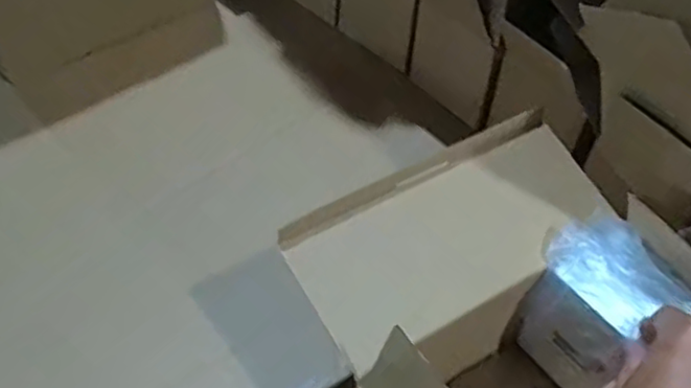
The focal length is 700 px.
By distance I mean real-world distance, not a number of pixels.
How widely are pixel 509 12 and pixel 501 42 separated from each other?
0.031 meters

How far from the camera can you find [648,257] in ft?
1.375

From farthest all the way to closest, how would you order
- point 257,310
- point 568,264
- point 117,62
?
point 117,62 > point 257,310 > point 568,264

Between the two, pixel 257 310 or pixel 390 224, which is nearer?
pixel 390 224

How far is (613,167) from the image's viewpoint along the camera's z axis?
49.5 cm

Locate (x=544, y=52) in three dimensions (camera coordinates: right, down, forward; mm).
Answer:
(152, -108, 529)

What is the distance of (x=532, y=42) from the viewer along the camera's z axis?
530mm

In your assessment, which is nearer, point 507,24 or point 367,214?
point 367,214

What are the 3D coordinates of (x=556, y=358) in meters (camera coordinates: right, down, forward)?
(0.141, 0.110, 0.456)

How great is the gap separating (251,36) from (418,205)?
29.4 centimetres

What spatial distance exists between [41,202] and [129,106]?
0.420 ft

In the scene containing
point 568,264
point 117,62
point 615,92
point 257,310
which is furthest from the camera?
point 117,62

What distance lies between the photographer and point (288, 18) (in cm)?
75.5

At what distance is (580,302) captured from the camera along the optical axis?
41.7 centimetres

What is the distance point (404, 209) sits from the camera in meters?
0.437

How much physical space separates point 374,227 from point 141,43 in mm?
357

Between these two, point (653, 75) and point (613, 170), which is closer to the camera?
point (653, 75)

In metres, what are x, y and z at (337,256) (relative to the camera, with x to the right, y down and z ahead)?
(-0.005, 0.038, 0.422)

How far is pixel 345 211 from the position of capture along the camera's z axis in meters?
0.416

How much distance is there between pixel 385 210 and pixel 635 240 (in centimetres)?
15.8

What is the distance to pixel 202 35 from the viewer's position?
719mm

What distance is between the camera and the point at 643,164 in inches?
18.78

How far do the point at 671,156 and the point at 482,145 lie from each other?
130mm
